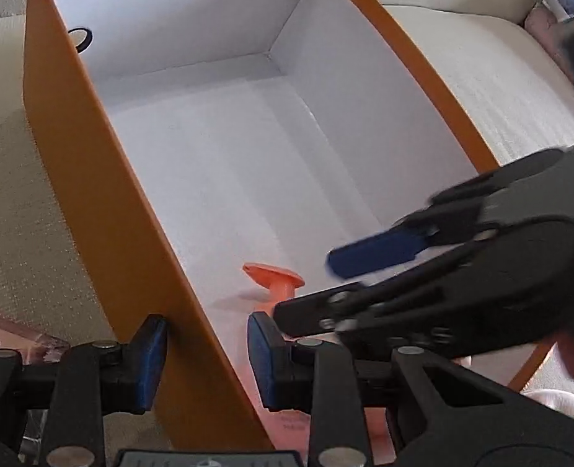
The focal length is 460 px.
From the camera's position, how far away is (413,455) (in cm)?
6.4

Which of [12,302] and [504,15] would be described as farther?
[504,15]

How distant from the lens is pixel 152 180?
271 millimetres

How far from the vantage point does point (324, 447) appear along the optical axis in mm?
67

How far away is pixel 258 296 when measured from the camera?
0.874 feet

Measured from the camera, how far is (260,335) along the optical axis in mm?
124

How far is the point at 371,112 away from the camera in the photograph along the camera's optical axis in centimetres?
31.1

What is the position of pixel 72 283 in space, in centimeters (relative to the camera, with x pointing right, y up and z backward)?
(-11.1, -2.7, -22.4)

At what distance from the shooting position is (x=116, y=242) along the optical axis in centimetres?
17.0

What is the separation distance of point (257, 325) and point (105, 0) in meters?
0.21

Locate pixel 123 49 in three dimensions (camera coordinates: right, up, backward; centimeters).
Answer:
(-10.3, 12.1, -27.1)

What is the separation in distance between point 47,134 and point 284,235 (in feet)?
0.51

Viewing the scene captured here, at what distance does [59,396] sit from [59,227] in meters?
0.18

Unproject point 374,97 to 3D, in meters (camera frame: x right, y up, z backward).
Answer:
(0.062, 0.092, -0.305)

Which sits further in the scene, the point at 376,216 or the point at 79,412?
the point at 376,216

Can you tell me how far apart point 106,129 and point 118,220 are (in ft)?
0.11

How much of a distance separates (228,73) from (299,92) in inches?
2.29

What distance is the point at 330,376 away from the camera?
0.294 feet

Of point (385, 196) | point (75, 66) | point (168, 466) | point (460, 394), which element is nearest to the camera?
point (168, 466)

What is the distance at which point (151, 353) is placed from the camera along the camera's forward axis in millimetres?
108

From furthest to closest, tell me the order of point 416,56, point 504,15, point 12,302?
point 504,15 → point 416,56 → point 12,302

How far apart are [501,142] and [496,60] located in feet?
0.64

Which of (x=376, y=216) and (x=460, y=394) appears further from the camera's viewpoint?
(x=376, y=216)
